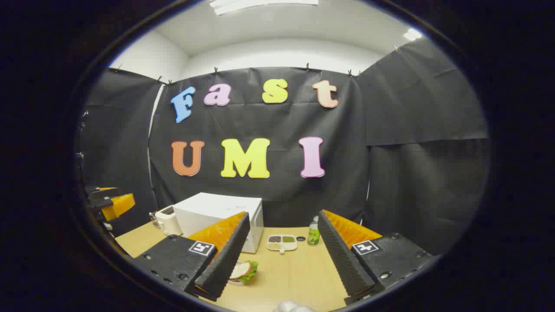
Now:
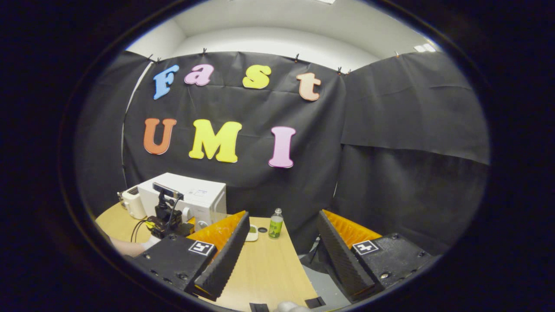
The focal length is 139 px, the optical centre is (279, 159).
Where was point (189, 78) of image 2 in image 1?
[208, 99]
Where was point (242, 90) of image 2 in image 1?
[263, 106]
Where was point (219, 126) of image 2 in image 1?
[247, 143]
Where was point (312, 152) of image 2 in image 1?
[341, 158]
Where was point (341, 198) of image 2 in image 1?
[377, 200]
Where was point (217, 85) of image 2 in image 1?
[238, 103]
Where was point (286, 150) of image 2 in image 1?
[316, 159]
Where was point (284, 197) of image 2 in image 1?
[320, 206]
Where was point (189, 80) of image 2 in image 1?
[209, 101]
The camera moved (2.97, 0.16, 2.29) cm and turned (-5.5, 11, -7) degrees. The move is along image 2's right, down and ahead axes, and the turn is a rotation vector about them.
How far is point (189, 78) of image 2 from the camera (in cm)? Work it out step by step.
In image 1: (208, 99)
Lens distortion: too large to triangulate
Depth by eye ≈ 72.2 cm
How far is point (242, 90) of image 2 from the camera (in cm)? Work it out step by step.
In image 1: (263, 106)
Lens distortion: too large to triangulate
Depth by eye ≈ 84.3 cm
